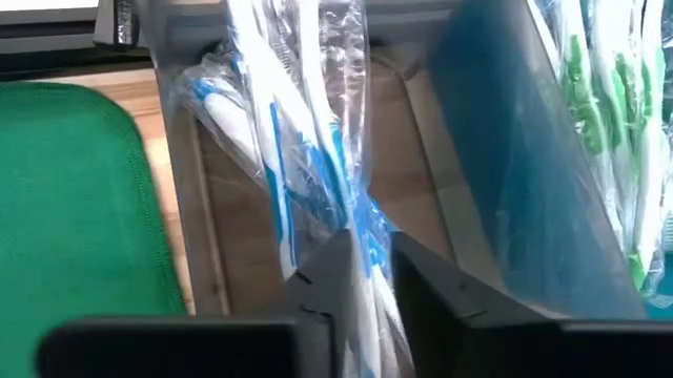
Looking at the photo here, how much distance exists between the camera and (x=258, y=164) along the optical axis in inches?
5.37

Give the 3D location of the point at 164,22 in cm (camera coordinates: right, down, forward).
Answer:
(-6.9, -6.7, 13.3)

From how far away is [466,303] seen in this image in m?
0.06

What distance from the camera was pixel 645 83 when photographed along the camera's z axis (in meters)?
0.16

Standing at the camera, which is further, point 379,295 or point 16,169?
point 16,169

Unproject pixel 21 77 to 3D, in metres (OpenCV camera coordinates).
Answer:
(-0.140, -0.051, 0.149)

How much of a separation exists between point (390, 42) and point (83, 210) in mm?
180

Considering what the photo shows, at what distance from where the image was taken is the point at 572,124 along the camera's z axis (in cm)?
13.8

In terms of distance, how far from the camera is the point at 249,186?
0.551 ft

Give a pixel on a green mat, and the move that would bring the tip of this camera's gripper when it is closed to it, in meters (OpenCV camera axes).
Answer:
(74, 200), offset (-0.124, -0.016, 0.036)

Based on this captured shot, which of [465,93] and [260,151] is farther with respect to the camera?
[465,93]

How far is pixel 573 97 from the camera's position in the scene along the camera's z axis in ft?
0.55

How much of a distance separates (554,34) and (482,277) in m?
0.13

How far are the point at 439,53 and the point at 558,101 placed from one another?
80 millimetres

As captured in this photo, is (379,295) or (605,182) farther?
(605,182)

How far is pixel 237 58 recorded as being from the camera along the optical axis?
13.5 cm

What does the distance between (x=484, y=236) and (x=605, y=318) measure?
2.85 inches

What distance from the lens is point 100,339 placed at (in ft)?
0.11
